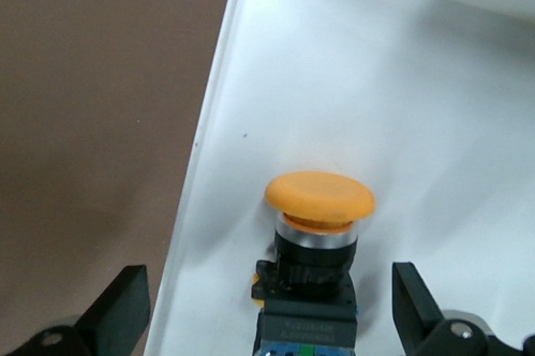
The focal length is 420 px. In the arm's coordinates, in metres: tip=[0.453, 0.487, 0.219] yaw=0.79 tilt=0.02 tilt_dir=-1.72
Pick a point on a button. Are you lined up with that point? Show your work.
Button: pixel (312, 249)
Where the gripper would land: (270, 270)
Gap right in the image ≈ 0.016 m
Gap up in the image ≈ 0.018 m
Image right, in the arm's axes = (cos(yaw), sin(yaw)) = (cos(0.79), sin(0.79)) = (0.704, 0.710)
Image up, in the arm's axes = (-sin(yaw), cos(yaw)) = (-0.710, 0.704)
Move = gap right · image right + gap up · image up = 0.016 · (0.704, 0.710) + 0.018 · (-0.710, 0.704) = (-0.002, 0.024) m
Target = tip + move = (0.453, 0.487) + (-0.002, 0.024) = (0.451, 0.511) m
Length of the move = √((-0.002)² + 0.024²) = 0.024 m
Lined up (within 0.02 m)? 0.024 ≥ 0.02, so no
